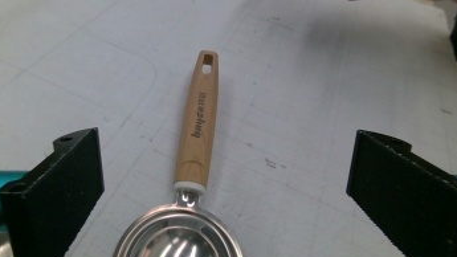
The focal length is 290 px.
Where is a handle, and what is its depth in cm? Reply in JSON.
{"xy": [200, 107], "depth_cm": 20.7}
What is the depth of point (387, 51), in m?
0.33
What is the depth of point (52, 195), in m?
0.07
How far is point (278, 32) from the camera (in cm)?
32.1
